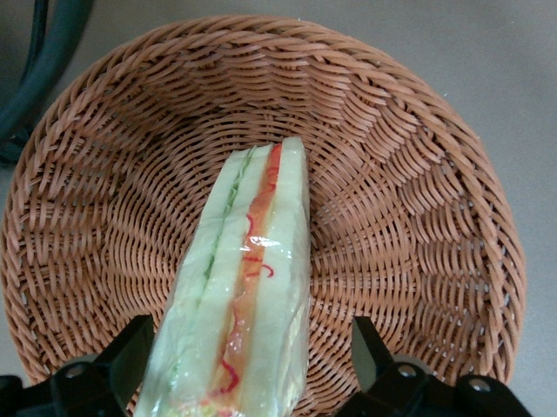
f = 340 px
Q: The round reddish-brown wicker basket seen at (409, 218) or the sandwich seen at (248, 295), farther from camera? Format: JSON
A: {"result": "round reddish-brown wicker basket"}
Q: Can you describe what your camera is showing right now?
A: I'm looking down into a round brown woven basket on a plain grey surface, with a long, clear-wrapped item that looks like a sandwich inside it. My two black gripper fingers reach in from the bottom edge, and a dark cable or tube runs through the top left corner.
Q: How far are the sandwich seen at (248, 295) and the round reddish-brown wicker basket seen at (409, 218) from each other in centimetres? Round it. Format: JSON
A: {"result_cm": 12}
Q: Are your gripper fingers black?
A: Yes, they are.
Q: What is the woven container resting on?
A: A plain grey surface.
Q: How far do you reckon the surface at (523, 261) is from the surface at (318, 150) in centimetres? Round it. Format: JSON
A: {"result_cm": 12}
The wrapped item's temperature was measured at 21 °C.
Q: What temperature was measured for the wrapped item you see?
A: The wrapped item was measured at 21 °C.
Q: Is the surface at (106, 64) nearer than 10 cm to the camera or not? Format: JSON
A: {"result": false}
